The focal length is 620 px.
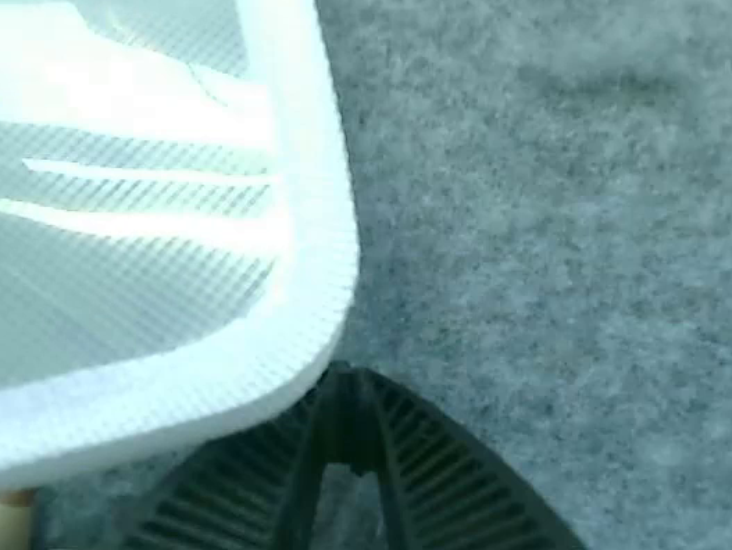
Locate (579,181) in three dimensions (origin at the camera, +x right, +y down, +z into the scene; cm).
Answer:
(4.6, -2.0, 13.3)

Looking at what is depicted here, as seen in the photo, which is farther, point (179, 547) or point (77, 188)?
point (77, 188)

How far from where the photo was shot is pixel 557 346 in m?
0.128

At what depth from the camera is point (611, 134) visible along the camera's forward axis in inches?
5.30

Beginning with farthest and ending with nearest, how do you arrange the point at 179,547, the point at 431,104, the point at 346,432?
the point at 431,104, the point at 346,432, the point at 179,547

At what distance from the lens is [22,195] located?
0.128 meters

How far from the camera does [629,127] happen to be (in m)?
0.134

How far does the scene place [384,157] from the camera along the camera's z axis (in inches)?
5.43

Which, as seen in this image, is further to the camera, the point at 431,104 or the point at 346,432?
the point at 431,104

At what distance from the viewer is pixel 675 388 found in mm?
125

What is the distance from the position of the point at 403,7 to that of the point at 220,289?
3.04 inches

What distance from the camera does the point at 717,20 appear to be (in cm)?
13.7

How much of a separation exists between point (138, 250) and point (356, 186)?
1.84 inches

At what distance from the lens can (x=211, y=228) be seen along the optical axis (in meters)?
0.125

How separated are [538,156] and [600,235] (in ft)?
0.071

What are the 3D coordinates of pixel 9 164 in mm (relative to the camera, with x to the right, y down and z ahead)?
(-72, -22, 130)

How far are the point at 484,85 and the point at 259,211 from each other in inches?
2.28

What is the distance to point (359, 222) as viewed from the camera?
13.7 centimetres

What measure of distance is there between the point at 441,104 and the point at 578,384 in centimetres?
6.7

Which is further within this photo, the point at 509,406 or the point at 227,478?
the point at 509,406

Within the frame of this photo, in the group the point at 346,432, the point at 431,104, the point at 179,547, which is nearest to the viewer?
the point at 179,547

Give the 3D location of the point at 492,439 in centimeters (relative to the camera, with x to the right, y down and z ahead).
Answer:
(2.6, 3.3, 12.7)
